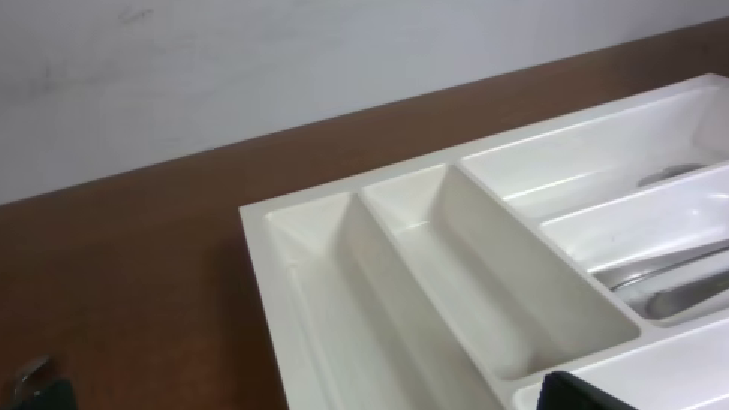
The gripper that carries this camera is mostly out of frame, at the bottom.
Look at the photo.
<question>What's the remaining forward stroke to the metal spoon near <630, 273>? Report lengths in millimeters. Leave out the unit.</question>
<answer>202</answer>
<question>In this picture, the metal spoon near <630, 273> is left of the gripper or right?</question>
<answer>right</answer>
